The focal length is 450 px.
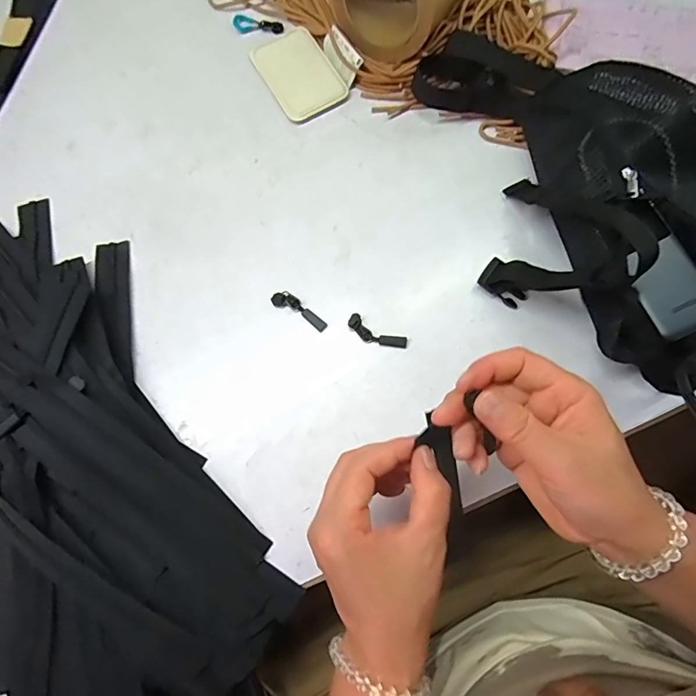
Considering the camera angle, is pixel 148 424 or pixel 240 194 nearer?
pixel 148 424

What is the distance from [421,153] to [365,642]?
0.404 meters

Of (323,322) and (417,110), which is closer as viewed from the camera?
(323,322)

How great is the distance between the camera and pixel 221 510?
13.72 inches

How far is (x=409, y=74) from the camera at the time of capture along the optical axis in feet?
1.428

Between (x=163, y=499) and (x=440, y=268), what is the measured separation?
0.978ft

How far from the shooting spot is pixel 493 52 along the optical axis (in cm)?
42.3

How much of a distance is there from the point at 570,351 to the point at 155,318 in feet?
1.198

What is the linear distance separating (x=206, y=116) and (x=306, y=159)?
0.374 feet

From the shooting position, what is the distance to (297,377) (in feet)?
1.271

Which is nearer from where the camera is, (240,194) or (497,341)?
(497,341)

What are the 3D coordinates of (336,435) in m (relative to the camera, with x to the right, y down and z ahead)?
(-0.009, 0.073, 0.374)

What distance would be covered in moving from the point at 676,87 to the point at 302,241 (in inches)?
13.43

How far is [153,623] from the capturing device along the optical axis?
33.1cm

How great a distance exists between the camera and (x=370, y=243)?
0.413m

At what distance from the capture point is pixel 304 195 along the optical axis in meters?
0.428

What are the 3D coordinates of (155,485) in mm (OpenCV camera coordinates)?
(-144, 103, 336)

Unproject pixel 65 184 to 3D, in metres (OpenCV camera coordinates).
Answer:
(-0.280, -0.162, 0.444)

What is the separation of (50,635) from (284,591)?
0.175 metres

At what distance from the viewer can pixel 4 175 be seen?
0.451 metres

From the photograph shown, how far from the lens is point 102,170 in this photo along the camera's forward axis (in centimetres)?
44.6
